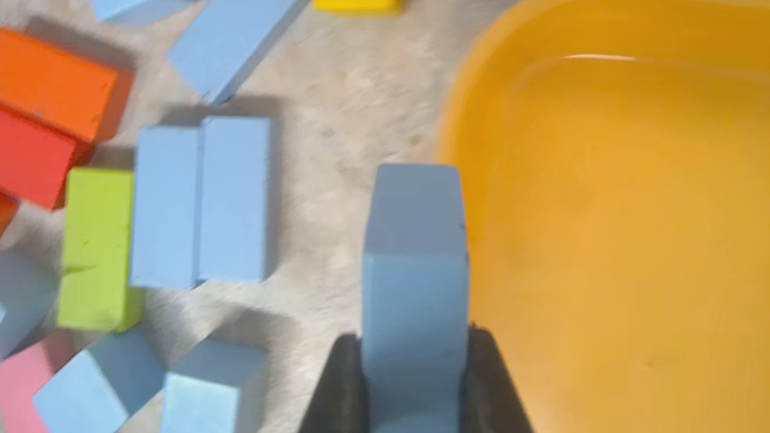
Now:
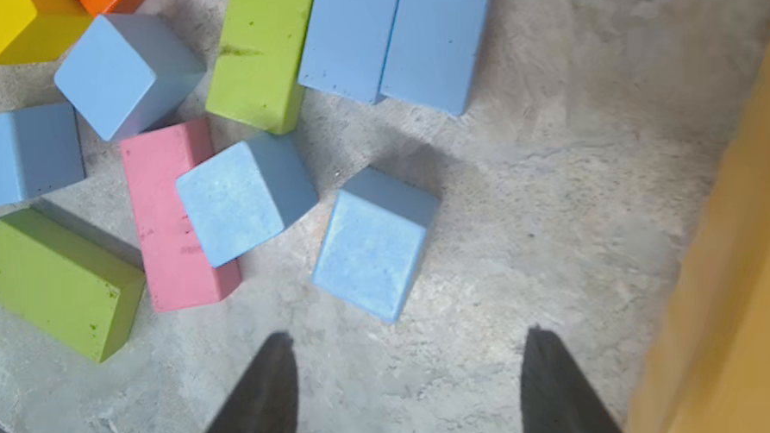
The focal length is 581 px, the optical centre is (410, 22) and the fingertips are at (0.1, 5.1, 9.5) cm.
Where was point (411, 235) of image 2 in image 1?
[228, 397]
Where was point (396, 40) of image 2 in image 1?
[202, 233]
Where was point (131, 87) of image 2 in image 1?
out of view
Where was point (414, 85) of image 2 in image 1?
[221, 266]
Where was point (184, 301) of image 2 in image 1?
out of view
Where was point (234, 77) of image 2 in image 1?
[77, 291]
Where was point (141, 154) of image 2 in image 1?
[7, 378]
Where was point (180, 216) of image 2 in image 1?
[42, 429]
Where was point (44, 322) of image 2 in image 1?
out of view
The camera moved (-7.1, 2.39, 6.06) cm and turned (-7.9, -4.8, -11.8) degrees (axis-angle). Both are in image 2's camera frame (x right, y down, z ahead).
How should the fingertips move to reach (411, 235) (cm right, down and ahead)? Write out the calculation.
Same point in image 1: (228, 397)
Lens distortion: small
With the camera's turn undone = (228, 397) rotated by (7.9, 4.8, 11.8) degrees = (233, 250)
Parallax in x = 233 - 411 = -178 px
Pixels from centre = 233 - 410 = -177 px
Depth = (focal length * move right - pixels from centre * move ahead) / parallax = (581 * (-7.1) - (-177) * 6.06) / (-178) = (-4125.1 - (-1072.62)) / (-178) = -3052.48 / (-178) = 17.1 cm
Right of the camera: about 0.0 cm
Down from the camera: about 5.9 cm
Offset = (right, down, depth) - fingertips = (0.0, 5.9, 17.1) - (0.1, 5.1, 9.5) = (-0.1, 0.8, 7.6) cm
Between the fingers? no
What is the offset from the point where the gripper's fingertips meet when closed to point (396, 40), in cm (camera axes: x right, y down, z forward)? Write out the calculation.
Same point in image 1: (202, 233)
Lens distortion: small
With the camera's turn undone = (202, 233) rotated by (7.9, 4.8, 11.8) degrees = (233, 104)
Parallax in x = 233 - 396 = -163 px
Pixels from centre = 233 - 410 = -177 px
Depth = (focal length * move right - pixels from centre * move ahead) / parallax = (581 * (-7.1) - (-177) * 6.06) / (-163) = (-4125.1 - (-1072.62)) / (-163) = -3052.48 / (-163) = 18.7 cm
Right of the camera = (x - centre x) * depth / focal length = (396 - 410) * 18.7 / 581 = -0.5 cm
Down from the camera = (y - centre y) * depth / focal length = (40 - 22) * 18.7 / 581 = 0.6 cm
Offset = (right, down, depth) - fingertips = (-0.5, 0.6, 18.7) - (0.1, 5.1, 9.5) = (-0.6, -4.5, 9.2) cm
Between the fingers? no
